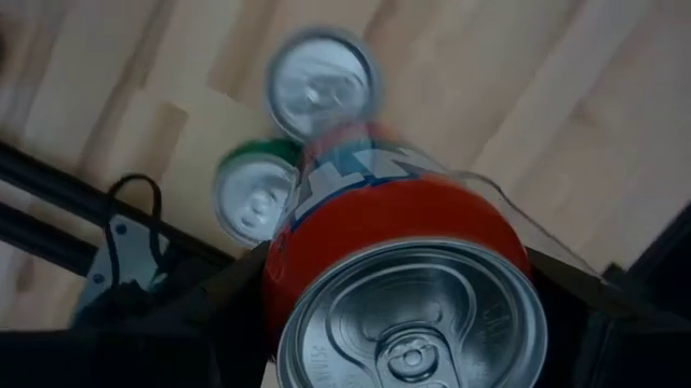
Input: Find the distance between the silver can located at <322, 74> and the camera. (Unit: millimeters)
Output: about 175 mm
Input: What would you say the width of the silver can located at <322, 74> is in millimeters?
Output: about 57 mm
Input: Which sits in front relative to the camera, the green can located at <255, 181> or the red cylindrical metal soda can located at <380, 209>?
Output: the red cylindrical metal soda can
